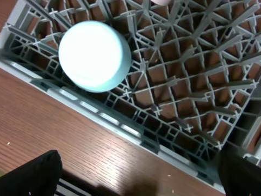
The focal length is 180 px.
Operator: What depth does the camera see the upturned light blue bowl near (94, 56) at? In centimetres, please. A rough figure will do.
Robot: approx. 26 centimetres
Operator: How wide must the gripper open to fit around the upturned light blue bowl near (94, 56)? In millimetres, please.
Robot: approx. 111 millimetres
